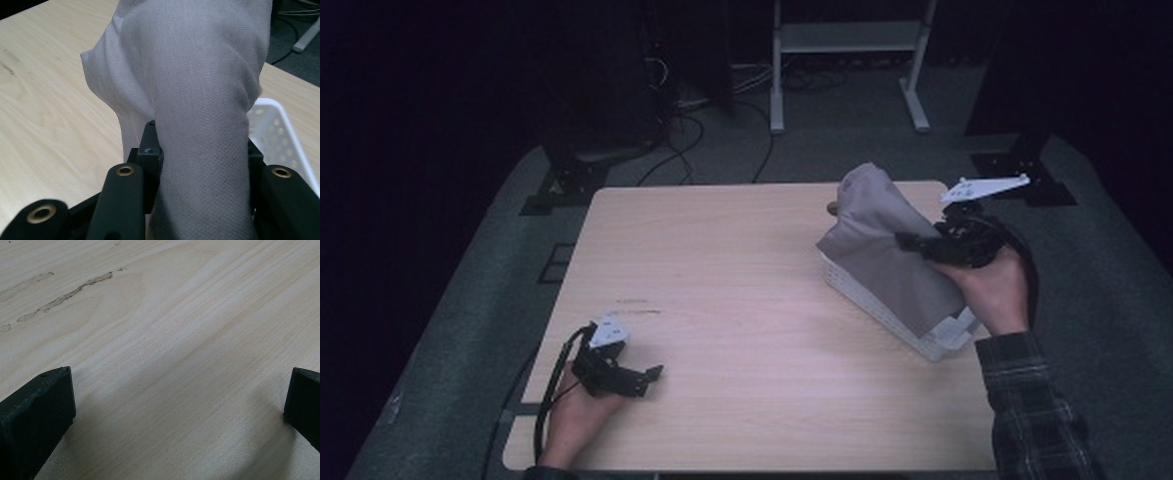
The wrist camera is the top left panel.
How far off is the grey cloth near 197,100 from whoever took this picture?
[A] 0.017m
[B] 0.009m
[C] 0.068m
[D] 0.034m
[C]
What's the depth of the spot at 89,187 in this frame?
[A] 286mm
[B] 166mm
[A]
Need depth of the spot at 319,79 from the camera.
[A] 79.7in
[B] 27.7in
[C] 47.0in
[C]
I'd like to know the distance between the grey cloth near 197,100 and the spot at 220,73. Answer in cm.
1.2cm
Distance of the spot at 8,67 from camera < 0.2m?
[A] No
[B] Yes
[A]
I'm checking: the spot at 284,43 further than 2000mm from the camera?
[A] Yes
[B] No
[B]
